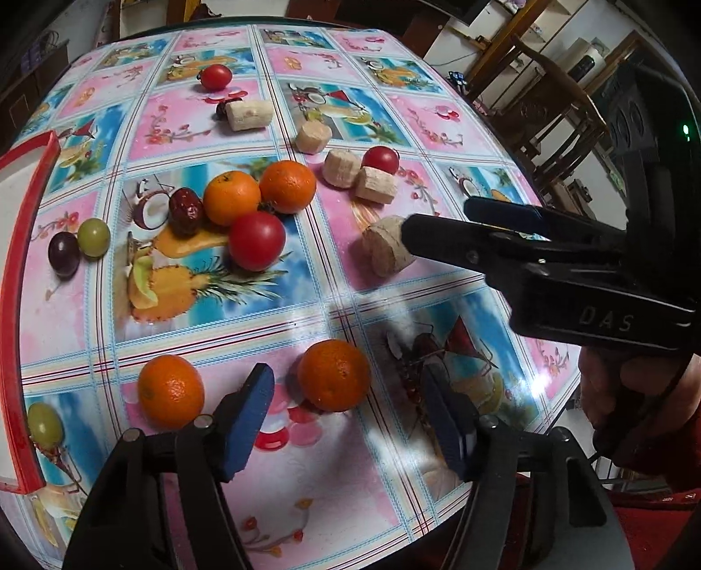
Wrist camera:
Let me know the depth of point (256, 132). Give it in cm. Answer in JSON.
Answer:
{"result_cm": 19.1}
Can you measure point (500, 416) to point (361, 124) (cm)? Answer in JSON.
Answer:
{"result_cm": 29.6}
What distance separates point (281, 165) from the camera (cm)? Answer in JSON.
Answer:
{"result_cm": 14.9}
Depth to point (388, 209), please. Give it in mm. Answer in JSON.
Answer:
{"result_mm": 205}
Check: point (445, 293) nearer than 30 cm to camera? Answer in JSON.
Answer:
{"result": true}
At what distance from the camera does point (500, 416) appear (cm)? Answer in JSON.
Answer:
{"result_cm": 16.4}
